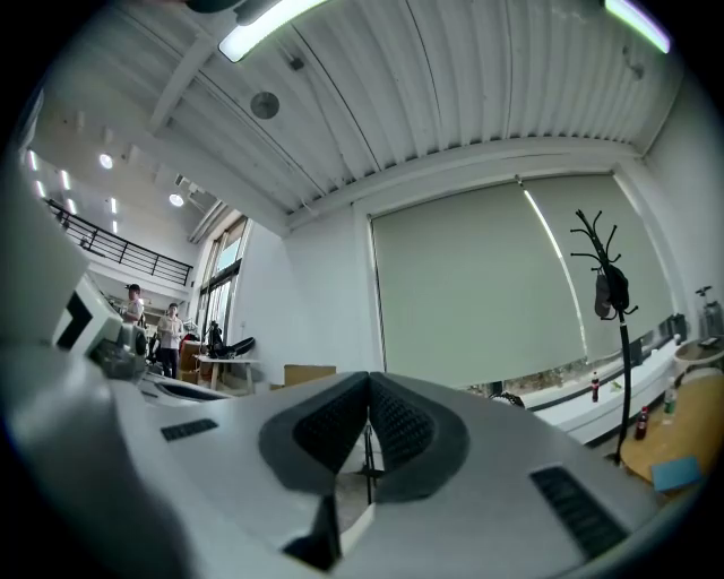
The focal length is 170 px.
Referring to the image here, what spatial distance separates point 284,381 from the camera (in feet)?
5.17

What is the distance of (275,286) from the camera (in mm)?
2030

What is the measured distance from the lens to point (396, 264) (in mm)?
1643

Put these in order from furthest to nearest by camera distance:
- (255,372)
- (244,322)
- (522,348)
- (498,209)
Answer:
(244,322) > (255,372) > (498,209) > (522,348)

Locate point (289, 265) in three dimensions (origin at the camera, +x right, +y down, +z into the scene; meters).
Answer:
(-0.995, -0.303, 2.021)

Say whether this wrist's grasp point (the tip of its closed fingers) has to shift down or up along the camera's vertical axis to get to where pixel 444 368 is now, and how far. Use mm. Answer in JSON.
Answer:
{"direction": "down", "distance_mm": 574}

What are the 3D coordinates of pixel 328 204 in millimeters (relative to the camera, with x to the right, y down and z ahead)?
(-475, -1016, 1890)

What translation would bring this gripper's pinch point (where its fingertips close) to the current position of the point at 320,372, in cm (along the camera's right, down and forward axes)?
(-42.2, 69.5, 131.3)

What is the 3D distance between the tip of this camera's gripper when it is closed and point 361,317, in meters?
1.33

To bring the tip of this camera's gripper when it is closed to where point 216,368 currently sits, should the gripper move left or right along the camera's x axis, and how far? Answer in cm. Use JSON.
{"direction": "left", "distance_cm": 142.4}

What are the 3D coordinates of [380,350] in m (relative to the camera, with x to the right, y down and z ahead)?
(0.106, 0.533, 1.452)

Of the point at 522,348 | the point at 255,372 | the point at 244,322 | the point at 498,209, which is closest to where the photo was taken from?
the point at 522,348

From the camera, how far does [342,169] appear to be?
1657 mm

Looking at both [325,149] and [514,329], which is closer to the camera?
[514,329]

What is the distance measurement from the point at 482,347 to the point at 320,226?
2069mm

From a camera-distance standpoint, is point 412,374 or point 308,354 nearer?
point 412,374

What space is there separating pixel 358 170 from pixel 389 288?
4.434ft

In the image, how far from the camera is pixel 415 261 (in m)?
1.56

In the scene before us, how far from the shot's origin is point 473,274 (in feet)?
4.31

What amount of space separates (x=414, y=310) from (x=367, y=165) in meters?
1.60

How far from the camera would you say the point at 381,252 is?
5.719ft

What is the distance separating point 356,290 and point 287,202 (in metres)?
1.58

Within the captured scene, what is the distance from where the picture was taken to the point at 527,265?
1125mm

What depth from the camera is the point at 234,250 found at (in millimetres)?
3658

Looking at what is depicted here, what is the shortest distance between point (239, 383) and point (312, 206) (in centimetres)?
231.0

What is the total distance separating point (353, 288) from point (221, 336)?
1664 millimetres

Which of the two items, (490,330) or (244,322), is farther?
(244,322)
